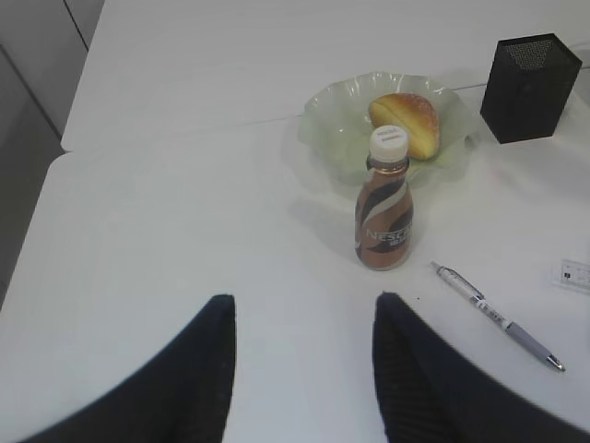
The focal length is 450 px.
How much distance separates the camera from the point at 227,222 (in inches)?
21.61

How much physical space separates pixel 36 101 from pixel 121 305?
103.6cm

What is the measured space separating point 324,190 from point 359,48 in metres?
0.34

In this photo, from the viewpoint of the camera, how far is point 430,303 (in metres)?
0.45

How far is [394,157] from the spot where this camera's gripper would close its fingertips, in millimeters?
280

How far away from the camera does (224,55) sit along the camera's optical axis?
2.682 ft

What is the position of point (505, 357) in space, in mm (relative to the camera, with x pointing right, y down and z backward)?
(187, 134, -408)

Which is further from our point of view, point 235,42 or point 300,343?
point 235,42

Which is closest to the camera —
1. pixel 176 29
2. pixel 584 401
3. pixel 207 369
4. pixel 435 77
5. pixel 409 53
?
pixel 207 369

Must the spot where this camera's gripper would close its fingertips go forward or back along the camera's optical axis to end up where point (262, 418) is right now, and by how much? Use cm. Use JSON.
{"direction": "forward", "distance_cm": 27.4}

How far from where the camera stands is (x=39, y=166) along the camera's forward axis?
4.247 feet

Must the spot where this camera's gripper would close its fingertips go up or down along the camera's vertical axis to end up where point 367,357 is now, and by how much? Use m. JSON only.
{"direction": "down", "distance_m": 0.107}

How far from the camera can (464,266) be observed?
47.6 cm

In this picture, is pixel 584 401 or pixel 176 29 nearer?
pixel 584 401

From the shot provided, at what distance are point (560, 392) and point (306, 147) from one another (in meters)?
0.40

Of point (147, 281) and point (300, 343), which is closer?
point (300, 343)

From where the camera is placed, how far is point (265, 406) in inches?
15.78

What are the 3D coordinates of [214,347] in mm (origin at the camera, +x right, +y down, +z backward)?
(-17, 29, -93)

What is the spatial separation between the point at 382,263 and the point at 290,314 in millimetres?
107

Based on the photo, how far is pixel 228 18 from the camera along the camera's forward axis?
0.91 meters

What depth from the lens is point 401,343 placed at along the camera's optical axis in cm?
9.3

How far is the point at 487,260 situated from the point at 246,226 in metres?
0.27

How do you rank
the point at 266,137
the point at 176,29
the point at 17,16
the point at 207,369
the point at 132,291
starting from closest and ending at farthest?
the point at 207,369 < the point at 132,291 < the point at 266,137 < the point at 176,29 < the point at 17,16

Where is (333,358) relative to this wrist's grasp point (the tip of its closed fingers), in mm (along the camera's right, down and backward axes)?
(32, 109, -302)

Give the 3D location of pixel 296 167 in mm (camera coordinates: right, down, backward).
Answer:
(1, -52, -601)

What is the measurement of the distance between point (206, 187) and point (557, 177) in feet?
1.42

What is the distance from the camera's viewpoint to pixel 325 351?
428 millimetres
